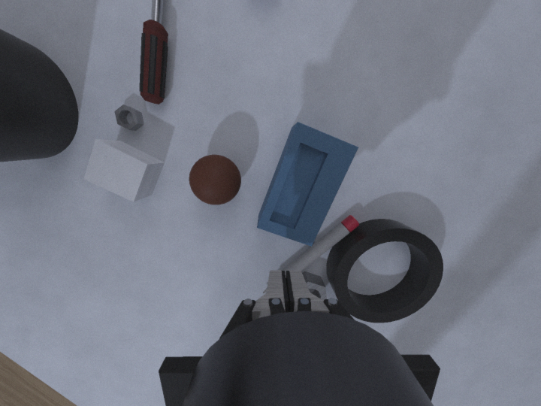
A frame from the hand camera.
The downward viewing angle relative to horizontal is 75 degrees.
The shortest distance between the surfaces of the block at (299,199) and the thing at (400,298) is 34 millimetres.
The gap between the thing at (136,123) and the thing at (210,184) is 56 millimetres.
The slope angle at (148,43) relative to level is 8 degrees.
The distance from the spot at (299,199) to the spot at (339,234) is 58 millimetres.
